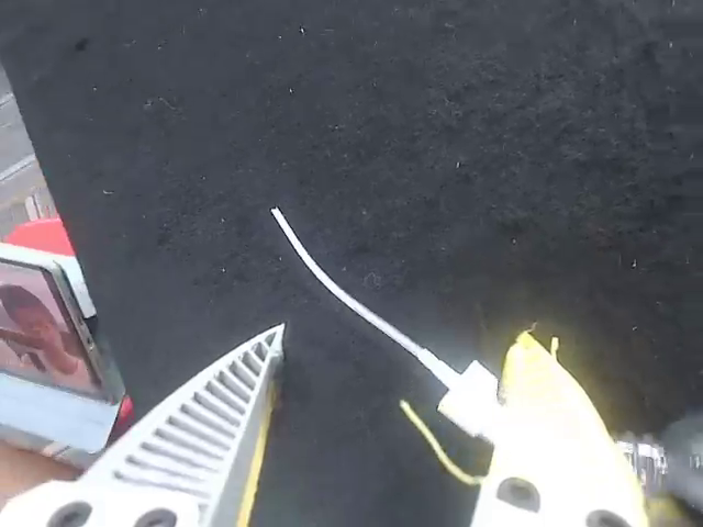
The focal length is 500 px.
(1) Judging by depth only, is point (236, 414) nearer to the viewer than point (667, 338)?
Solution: yes
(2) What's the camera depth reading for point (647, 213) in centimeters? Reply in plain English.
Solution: Estimated at 21.3 cm.
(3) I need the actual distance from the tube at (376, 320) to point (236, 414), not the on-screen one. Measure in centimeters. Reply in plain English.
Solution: The distance is about 13.0 cm.
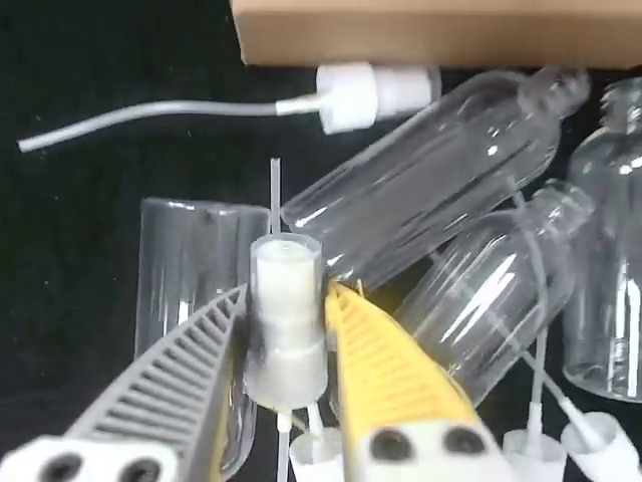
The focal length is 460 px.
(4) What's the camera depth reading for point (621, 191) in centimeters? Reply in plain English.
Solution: Estimated at 17.6 cm.
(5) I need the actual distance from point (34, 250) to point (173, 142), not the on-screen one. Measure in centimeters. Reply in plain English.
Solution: The distance is about 7.4 cm.
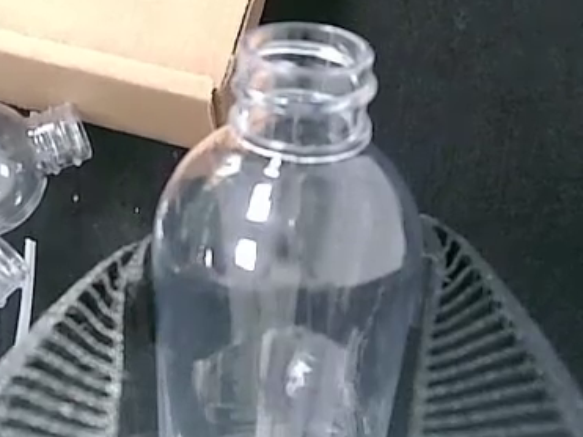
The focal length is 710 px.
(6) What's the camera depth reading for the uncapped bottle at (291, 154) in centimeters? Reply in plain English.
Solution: Estimated at 11.3 cm.
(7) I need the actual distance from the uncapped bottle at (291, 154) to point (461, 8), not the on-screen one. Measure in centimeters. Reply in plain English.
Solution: The distance is about 16.6 cm.
